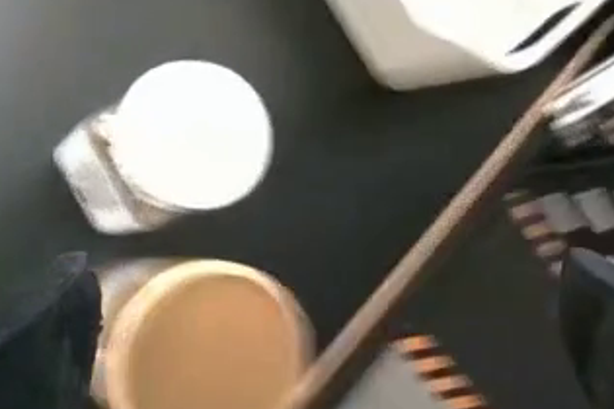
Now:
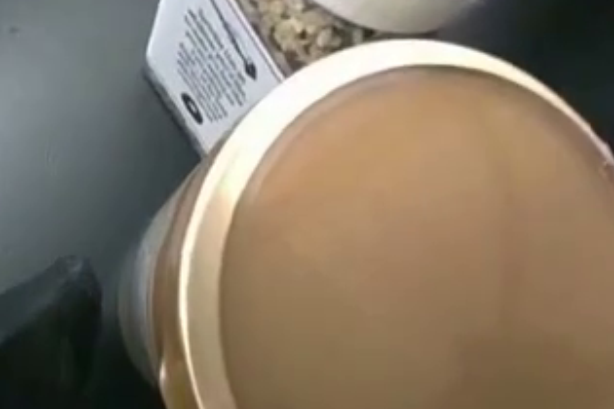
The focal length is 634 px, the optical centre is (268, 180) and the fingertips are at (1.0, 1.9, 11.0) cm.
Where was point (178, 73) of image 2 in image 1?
[76, 175]
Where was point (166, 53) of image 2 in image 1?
[68, 166]
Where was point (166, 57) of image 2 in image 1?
[68, 167]
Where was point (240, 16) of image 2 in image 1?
[109, 182]
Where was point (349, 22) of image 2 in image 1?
[158, 206]
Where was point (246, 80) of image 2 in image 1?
[113, 204]
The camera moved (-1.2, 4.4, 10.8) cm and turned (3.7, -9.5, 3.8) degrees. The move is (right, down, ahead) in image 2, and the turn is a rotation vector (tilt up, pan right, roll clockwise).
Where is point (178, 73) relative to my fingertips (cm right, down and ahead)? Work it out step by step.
Match in image 1: (76, 175)
Lens distortion: small
Corrected for the turn = (76, 175) rotated by (-3.7, 9.5, -3.8) degrees = (187, 224)
Disparity in y = 224 − 73 = 151 px
Pixels from centre = 224 − 180 = 44 px
Depth = (focal length × move down − pixels from centre × move ahead) / disparity = (634 × 4.4 − 44 × 10.8) / 151 = (2789.6 − 475.2) / 151 = 2314.4 / 151 = 15.3 cm
Right of the camera = (x − centre x) × depth / focal length = (178 − 268) × 15.3 / 634 = -2.2 cm
Down from the camera = (y − centre y) × depth / focal length = (73 − 180) × 15.3 / 634 = -2.6 cm
Offset = (right, down, depth) − fingertips = (-2.2, -2.6, 15.3) − (1.0, 1.9, 11.0) = (-3.2, -4.5, 4.3) cm
Would the fingertips close on that exact spot? no
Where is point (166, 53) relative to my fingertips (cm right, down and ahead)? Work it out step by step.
Match in image 1: (68, 166)
Lens distortion: small
Corrected for the turn = (68, 166) rotated by (-3.7, 9.5, -3.8) degrees = (179, 216)
Disparity in y = 216 − 53 = 163 px
Pixels from centre = 216 − 180 = 36 px
Depth = (focal length × move down − pixels from centre × move ahead) / disparity = (634 × 4.4 − 36 × 10.8) / 163 = (2789.6 − 388.8) / 163 = 2400.8 / 163 = 14.7 cm
Right of the camera = (x − centre x) × depth / focal length = (166 − 268) × 14.7 / 634 = -2.4 cm
Down from the camera = (y − centre y) × depth / focal length = (53 − 180) × 14.7 / 634 = -2.9 cm
Offset = (right, down, depth) − fingertips = (-2.4, -2.9, 14.7) − (1.0, 1.9, 11.0) = (-3.4, -4.8, 3.7) cm
Would the fingertips close on that exact spot? no
